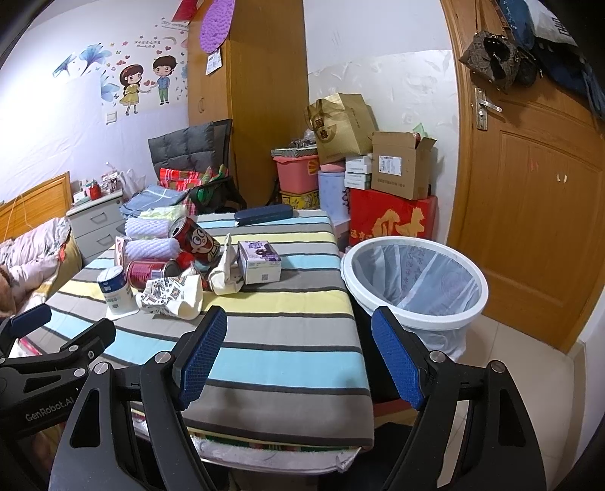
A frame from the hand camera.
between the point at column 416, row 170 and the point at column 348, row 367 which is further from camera point at column 416, row 170
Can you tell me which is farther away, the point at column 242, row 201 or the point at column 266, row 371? point at column 242, row 201
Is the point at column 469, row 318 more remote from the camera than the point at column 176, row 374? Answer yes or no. Yes.
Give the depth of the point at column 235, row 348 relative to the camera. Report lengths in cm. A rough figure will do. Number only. 22
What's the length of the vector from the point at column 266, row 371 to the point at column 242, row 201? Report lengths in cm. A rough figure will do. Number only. 102
